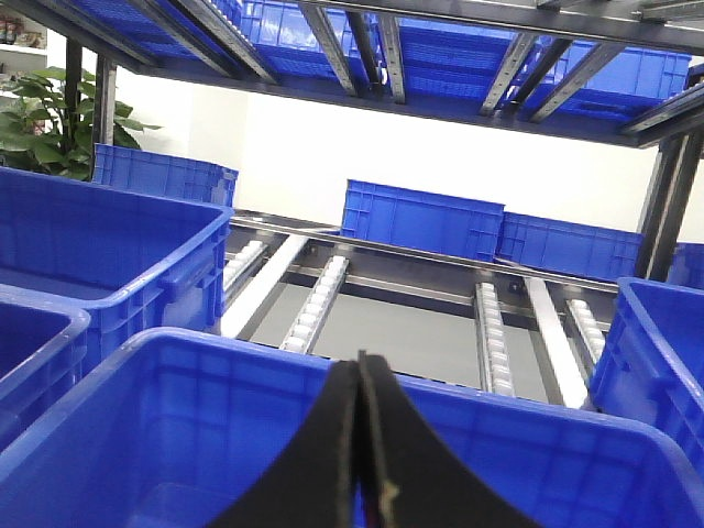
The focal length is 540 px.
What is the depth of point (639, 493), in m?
0.418
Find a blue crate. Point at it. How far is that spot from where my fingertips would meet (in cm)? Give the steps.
Where the fingertips would meet: pixel (362, 400), depth ≈ 11.7 cm
Blue crate: pixel (382, 213), depth ≈ 149.2 cm
Forward = object depth − fingertip depth = 149.2 − 11.7 = 137.5 cm
Right of the fingertips ≈ 9.0 cm
Down from the fingertips ≈ -13.6 cm
Straight-line distance = √(forward² + right² + down²) = √(137.5² + 9.0² + (-13.6)²) = 138.5 cm
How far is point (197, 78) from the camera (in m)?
2.098
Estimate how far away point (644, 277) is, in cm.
182.0
